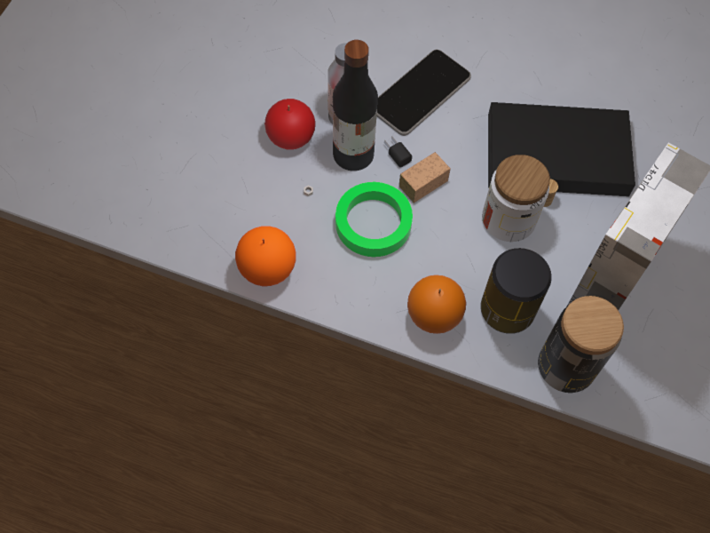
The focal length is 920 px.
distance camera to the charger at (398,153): 4.3 feet.
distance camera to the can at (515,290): 3.7 feet.
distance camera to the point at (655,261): 4.2 feet.
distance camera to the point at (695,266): 4.2 feet.
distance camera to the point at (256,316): 6.8 feet.
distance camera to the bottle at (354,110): 4.0 feet.
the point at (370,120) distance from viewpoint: 4.0 feet.
